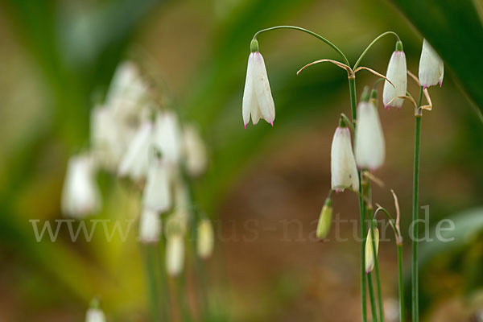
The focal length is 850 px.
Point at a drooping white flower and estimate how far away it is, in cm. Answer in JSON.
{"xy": [257, 91], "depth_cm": 20.2}
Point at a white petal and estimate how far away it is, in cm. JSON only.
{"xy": [249, 92], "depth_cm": 20.2}
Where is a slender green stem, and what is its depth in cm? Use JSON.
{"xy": [307, 32], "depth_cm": 18.8}
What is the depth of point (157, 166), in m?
0.244
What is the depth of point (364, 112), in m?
0.192
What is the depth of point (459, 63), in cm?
19.1
